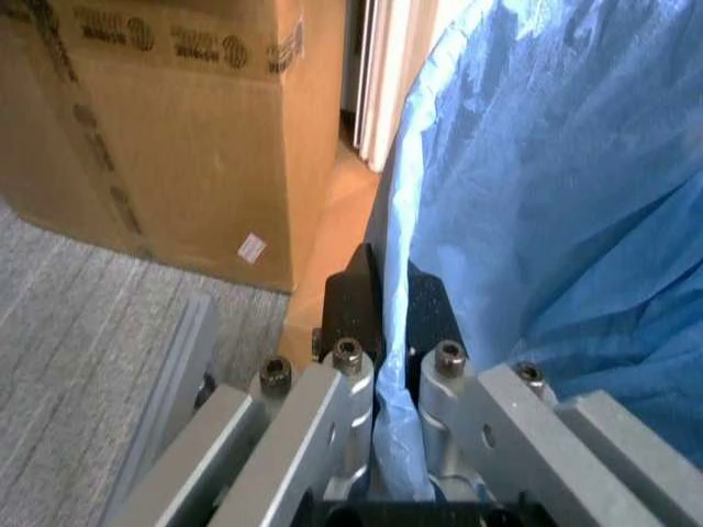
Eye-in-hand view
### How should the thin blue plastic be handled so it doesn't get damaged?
Grip it gently and lift it slowly, keeping it away from sharp edges so it doesn't tear.

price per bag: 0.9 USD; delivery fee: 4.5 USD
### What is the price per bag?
The price per bag is 0.9 USD.

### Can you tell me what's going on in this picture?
A metal gripper is holding the edge of a blue plastic sheet or bag, with a brown cardboard box standing on a grey floor nearby.

### In three-dimensional space, how far apart are the blue bag located at (548, 199) and the point at (232, 111)?
Around 34.6 cm.

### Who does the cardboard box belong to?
I can't tell from the photo who owns the box.

### Is the separation between the blue bag located at (548, 199) and the camera under 30 cm? Yes or no?
Yes

